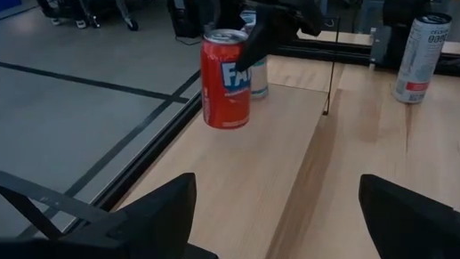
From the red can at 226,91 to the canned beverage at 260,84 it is 153mm.
